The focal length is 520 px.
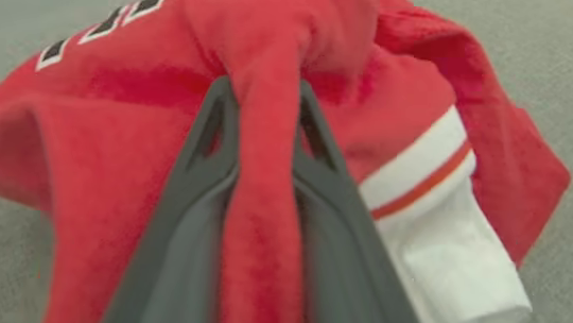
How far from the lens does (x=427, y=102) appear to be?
140 millimetres

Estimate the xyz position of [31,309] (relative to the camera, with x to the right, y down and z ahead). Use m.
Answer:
(-0.088, 0.051, 0.182)

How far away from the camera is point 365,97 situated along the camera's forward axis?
5.30 inches

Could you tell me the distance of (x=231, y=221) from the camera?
7.9 centimetres

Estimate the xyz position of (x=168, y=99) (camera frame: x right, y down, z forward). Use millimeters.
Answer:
(-28, -14, 119)

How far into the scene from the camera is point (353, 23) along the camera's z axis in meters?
0.12

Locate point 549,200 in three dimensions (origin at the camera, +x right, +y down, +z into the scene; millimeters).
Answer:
(104, 14, 220)

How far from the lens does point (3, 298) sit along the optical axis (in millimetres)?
183

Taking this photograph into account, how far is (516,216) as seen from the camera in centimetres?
20.8

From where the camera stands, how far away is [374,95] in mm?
135

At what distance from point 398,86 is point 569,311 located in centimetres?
14.3

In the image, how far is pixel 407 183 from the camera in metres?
0.13

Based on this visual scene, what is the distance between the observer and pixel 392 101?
136 millimetres
